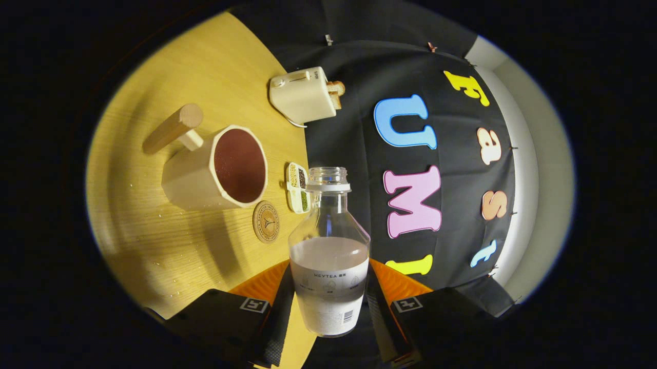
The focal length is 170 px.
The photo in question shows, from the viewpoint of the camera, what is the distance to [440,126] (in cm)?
68.0

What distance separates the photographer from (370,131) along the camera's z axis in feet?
2.362

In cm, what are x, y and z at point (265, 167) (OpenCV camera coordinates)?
(-6.7, -2.7, 15.5)

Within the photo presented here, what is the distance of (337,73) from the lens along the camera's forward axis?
704mm

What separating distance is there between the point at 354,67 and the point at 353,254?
40.67 inches

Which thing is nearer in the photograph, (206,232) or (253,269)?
(206,232)

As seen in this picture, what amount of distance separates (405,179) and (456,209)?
360 millimetres

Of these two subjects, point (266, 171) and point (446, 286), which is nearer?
point (266, 171)

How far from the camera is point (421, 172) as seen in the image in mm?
712

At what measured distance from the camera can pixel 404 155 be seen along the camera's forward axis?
713 mm

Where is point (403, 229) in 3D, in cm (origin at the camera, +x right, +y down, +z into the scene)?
(33.8, 21.4, 74.0)

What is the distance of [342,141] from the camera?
73.6 cm

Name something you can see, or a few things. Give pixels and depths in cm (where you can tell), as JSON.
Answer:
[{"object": "cream toaster", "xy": [304, 95], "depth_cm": 37.6}, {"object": "cream cup", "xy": [218, 172]}, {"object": "round wooden coaster", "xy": [265, 221], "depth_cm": 28.2}, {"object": "wooden table", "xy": [154, 241]}]

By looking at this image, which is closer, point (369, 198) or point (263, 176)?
point (263, 176)

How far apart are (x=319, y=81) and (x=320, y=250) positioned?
0.451 m

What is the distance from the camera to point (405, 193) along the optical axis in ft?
2.384

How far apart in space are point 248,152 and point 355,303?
185 millimetres

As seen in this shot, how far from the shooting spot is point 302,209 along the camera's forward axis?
1.417 ft
